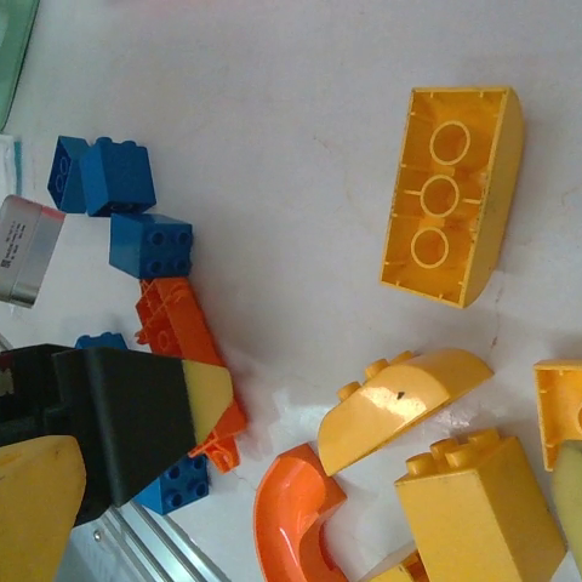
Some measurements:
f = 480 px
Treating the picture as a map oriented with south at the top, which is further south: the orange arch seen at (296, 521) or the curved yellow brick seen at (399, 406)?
the curved yellow brick
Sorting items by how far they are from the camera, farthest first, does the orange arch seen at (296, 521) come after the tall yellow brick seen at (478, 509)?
no
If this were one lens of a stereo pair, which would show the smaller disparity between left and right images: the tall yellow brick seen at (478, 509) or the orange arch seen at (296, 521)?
the orange arch
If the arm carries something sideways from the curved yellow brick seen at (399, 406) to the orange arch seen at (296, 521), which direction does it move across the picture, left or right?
left
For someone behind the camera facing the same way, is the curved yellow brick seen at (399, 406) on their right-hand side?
yes
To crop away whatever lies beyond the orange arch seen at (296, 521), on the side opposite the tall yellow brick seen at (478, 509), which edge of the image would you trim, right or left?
left
